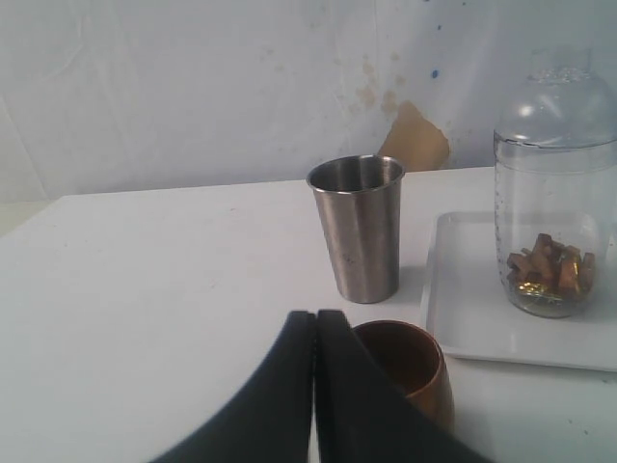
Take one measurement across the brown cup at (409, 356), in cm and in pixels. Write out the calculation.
Physical size ~ 6.3 cm
Edges: (382, 320), (453, 413)
Size in pixels = sqrt((453 - 382)**2 + (413 - 320)**2) = 117 px
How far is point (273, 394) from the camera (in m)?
0.077
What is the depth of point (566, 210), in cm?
33.8
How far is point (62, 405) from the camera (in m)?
0.369
